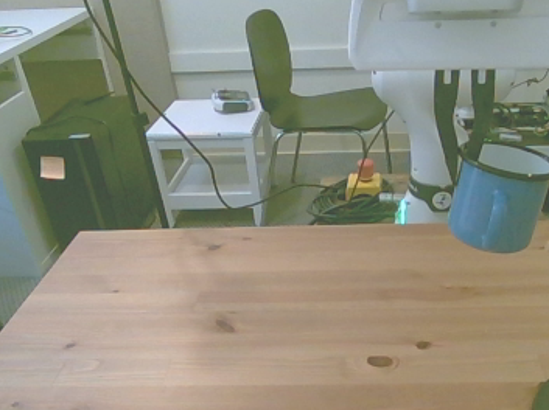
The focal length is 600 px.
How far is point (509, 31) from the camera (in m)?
0.489
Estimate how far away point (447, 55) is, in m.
0.505
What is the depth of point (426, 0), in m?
0.497
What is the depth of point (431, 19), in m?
0.498
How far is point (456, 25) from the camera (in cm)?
49.6
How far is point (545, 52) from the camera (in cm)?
48.8
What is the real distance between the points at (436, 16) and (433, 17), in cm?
0.3
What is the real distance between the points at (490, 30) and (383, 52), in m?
0.090
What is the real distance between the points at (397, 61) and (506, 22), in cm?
9.3
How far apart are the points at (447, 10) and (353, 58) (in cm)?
8.7
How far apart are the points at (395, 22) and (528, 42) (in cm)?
11.0
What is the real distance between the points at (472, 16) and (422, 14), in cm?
4.1
